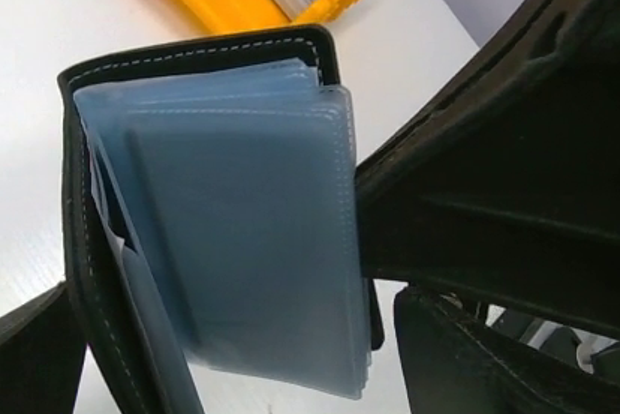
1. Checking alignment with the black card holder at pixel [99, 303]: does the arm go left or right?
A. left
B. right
A. left
